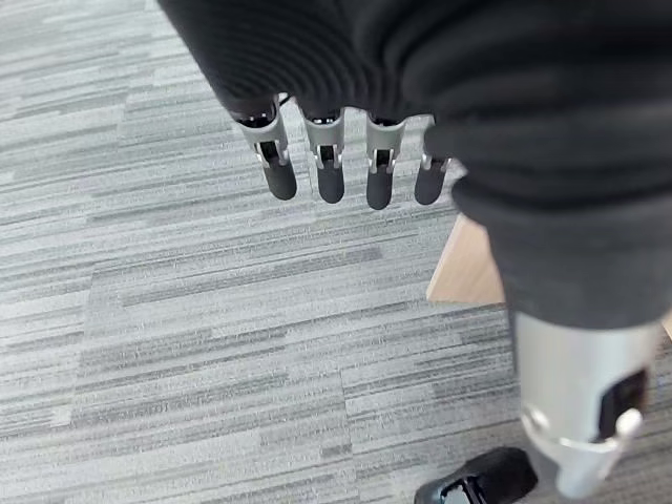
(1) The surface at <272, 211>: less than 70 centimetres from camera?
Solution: yep
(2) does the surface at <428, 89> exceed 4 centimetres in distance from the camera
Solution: yep
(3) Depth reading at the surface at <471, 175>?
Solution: 6.5 centimetres
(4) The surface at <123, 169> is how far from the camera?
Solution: 64.0 centimetres
